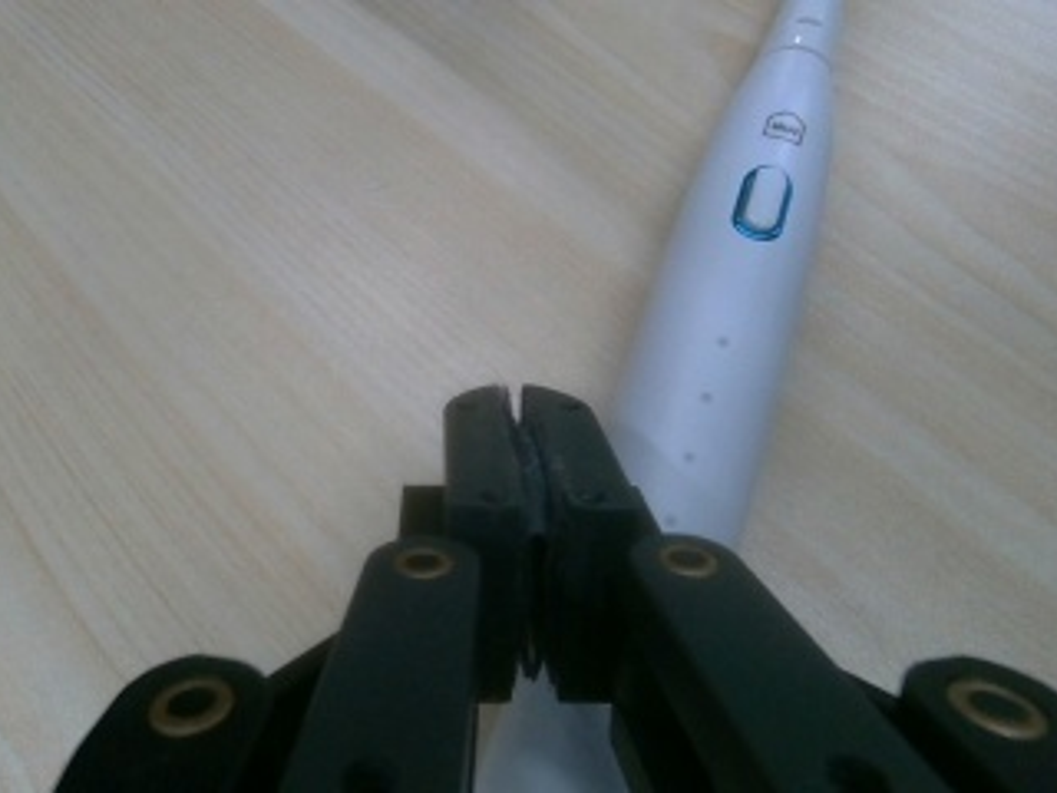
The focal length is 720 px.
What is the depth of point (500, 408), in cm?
9.7
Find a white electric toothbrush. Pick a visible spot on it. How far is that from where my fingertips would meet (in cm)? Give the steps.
Where the fingertips would meet: at (501, 438), depth ≈ 11.2 cm
White electric toothbrush: at (692, 411), depth ≈ 10.0 cm
Forward = object depth - fingertip depth = 10.0 - 11.2 = -1.2 cm
Right of the fingertips ≈ 2.6 cm
Down from the fingertips ≈ -0.4 cm
Total distance = √(forward² + right² + down²) = √((-1.2)² + 2.6² + (-0.4)²) = 2.9 cm
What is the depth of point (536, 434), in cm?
9.2
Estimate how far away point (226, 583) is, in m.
0.128
